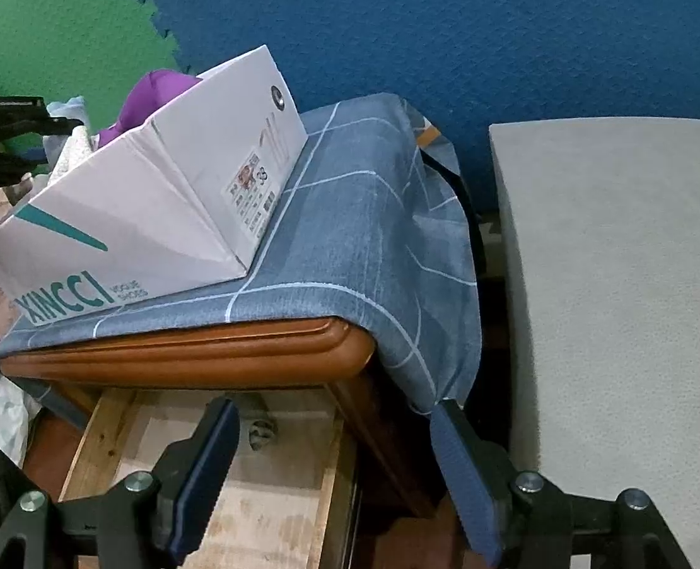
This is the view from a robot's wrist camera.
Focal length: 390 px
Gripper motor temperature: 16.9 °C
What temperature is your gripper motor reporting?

16.9 °C

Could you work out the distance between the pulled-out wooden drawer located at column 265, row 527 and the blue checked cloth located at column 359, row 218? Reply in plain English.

Around 303 mm.

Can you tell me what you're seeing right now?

I see my gripper in front of an open wooden drawer, below a cloth-covered wooden top holding a white cardboard box of items, with a grey padded surface to the right.

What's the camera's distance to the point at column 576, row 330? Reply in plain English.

I'd say 168 mm.

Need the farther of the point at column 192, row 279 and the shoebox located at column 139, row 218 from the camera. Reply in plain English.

The point at column 192, row 279, I'd say.

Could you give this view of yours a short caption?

Gripper at an open drawer

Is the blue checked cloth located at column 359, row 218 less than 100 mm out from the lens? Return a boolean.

False

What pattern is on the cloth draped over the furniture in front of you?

White checked lines

